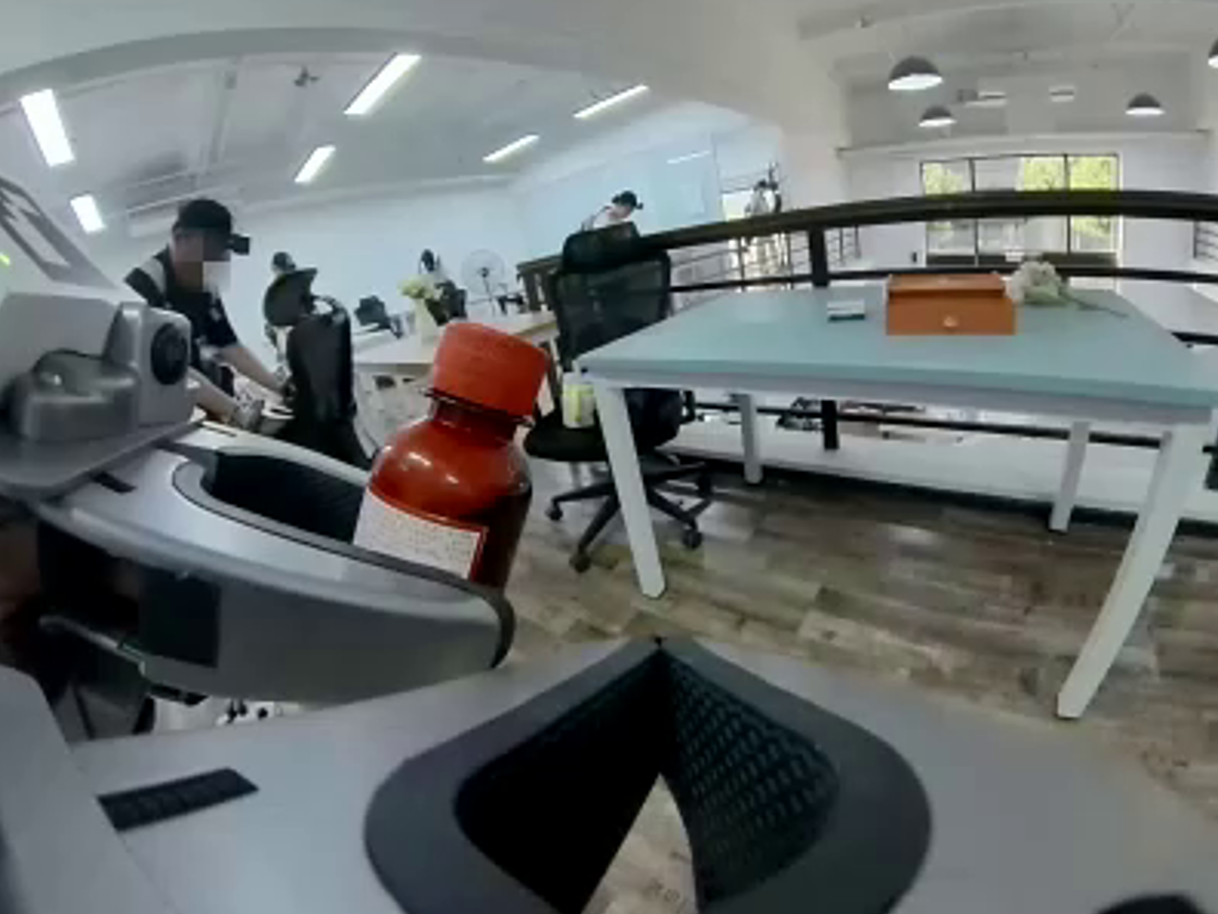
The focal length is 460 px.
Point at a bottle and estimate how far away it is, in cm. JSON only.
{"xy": [444, 503], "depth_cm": 10.1}
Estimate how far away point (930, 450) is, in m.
1.638
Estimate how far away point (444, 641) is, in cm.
8.7
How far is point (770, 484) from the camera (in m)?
1.779
